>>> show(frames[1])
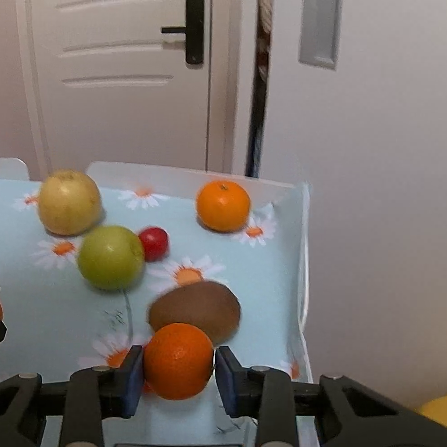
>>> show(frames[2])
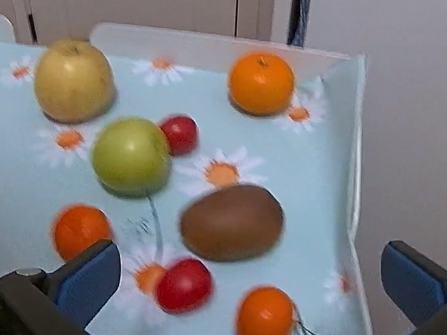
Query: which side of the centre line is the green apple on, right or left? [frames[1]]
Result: left
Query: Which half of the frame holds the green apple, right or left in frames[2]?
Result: left
